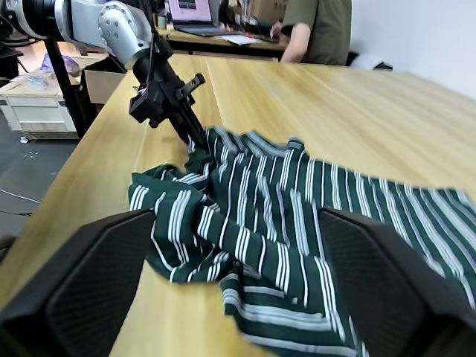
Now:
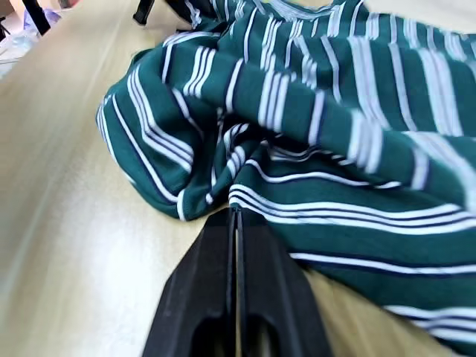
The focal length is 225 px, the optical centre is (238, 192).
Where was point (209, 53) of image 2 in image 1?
[210, 211]
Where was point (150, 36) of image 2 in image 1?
[168, 147]
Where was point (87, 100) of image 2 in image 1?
[121, 202]
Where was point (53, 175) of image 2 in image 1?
hidden
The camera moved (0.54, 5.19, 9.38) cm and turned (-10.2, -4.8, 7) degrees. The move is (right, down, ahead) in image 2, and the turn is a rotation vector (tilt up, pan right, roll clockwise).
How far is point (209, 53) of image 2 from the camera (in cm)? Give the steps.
Match in image 1: (210, 211)
Lens distortion: small
Corrected for the turn = (210, 211) rotated by (10.2, 4.8, -7) degrees = (229, 173)
Disparity in y = 173 - 53 = 120 px
Pixels from centre = 173 - 192 = -19 px
Depth = (focal length * move down - pixels from centre * move ahead) / disparity = (225 * 5.19 - (-19) * 9.38) / 120 = (1167.75 - (-178.22)) / 120 = 1345.97 / 120 = 11.2 cm
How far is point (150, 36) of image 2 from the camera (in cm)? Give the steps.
Match in image 1: (168, 147)
Lens distortion: small
Corrected for the turn = (168, 147) rotated by (10.2, 4.8, -7) degrees = (178, 113)
Disparity in y = 113 - 36 = 77 px
Pixels from centre = 113 - 192 = -79 px
Depth = (focal length * move down - pixels from centre * move ahead) / disparity = (225 * 5.19 - (-79) * 9.38) / 77 = (1167.75 - (-741.02)) / 77 = 1908.77 / 77 = 24.8 cm
